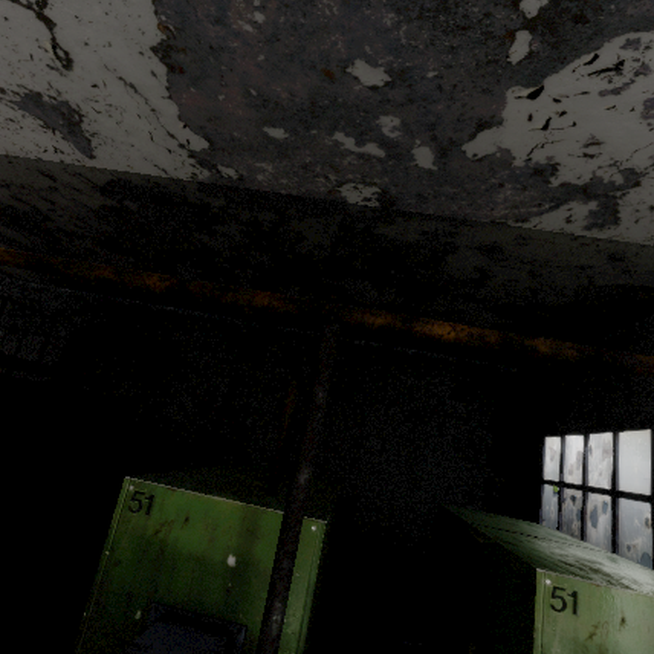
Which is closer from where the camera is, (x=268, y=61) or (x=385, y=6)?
(x=385, y=6)

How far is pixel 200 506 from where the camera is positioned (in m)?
4.89

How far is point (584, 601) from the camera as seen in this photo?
177 inches

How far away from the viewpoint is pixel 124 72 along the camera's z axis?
489 cm

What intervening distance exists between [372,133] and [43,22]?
3366 mm

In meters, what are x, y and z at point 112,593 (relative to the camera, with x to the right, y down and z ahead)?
(-1.98, 2.43, 4.77)

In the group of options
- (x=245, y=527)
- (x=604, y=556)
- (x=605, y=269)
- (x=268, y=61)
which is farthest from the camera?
(x=605, y=269)

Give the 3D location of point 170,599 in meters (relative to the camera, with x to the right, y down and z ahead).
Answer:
(-1.43, 2.46, 4.72)

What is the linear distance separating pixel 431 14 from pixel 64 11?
330 cm

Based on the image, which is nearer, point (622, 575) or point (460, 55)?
point (460, 55)

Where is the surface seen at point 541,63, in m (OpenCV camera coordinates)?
(1.75, -2.16, 3.81)

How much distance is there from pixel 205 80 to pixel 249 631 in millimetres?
5243

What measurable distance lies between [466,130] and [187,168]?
3879 mm

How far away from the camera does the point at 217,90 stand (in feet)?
16.1

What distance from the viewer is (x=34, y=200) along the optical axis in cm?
903

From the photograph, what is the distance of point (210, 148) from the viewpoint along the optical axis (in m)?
6.05

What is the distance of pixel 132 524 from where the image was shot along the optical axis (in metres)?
4.89

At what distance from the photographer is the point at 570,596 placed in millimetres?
4517

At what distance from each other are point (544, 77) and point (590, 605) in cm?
456

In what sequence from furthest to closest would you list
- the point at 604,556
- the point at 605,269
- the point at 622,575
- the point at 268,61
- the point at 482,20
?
the point at 605,269, the point at 604,556, the point at 622,575, the point at 268,61, the point at 482,20

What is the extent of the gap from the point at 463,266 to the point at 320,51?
4923 millimetres

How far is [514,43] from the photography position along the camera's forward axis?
3668 mm
